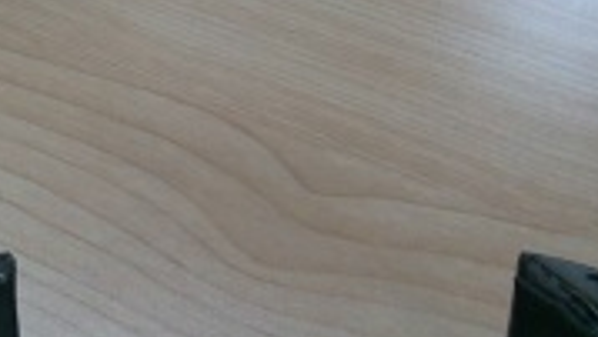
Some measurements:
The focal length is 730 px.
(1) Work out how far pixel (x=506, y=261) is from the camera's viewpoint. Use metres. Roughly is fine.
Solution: Estimated at 0.18 m.
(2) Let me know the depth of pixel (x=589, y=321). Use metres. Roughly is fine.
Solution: I'd estimate 0.08 m.
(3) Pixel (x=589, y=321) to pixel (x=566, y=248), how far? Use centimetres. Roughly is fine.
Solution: Best guess: 10 cm.
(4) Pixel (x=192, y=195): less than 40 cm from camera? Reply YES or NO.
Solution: YES.
